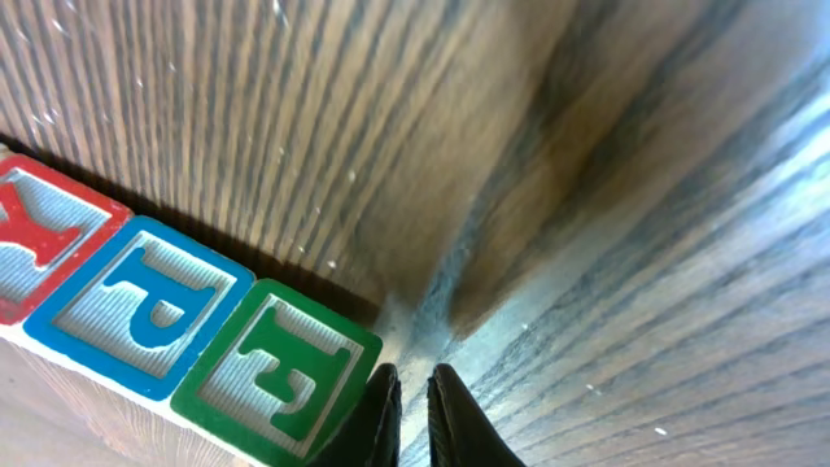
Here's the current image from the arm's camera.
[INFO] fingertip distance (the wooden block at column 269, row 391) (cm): 3.0
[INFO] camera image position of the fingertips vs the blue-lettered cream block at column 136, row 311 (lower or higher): lower
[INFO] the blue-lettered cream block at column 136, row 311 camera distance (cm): 8.6
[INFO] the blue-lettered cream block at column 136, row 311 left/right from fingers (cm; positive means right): -5.6
